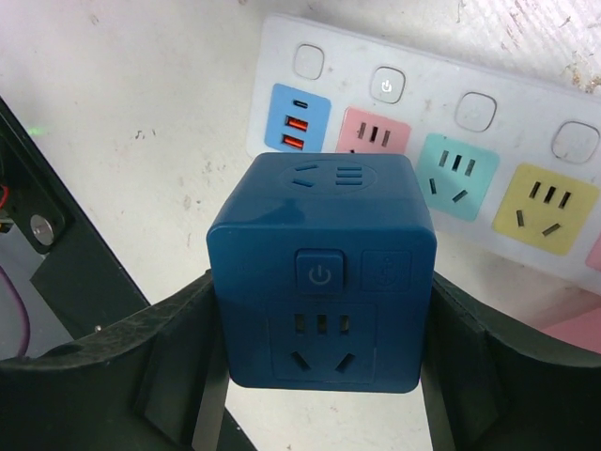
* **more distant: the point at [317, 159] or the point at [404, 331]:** the point at [317, 159]
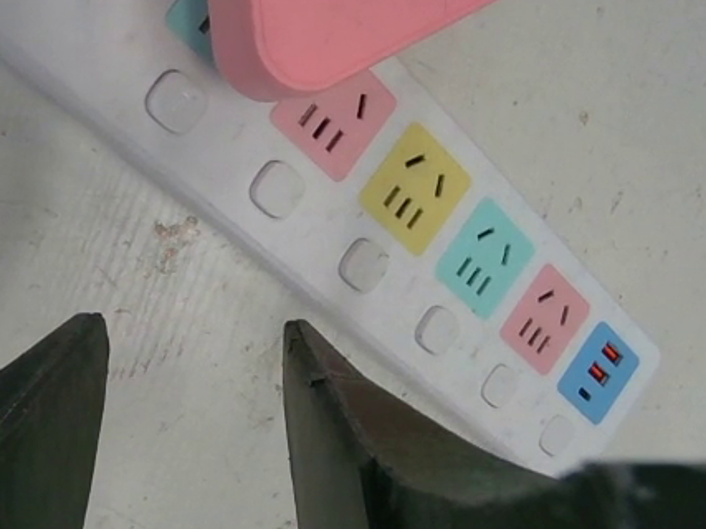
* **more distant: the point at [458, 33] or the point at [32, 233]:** the point at [458, 33]
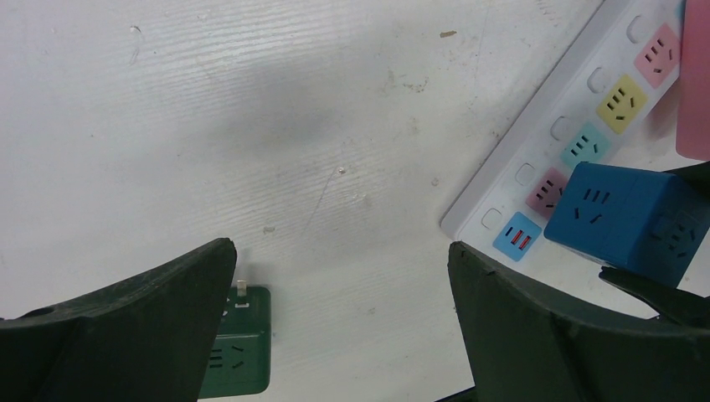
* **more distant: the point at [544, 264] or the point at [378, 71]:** the point at [544, 264]
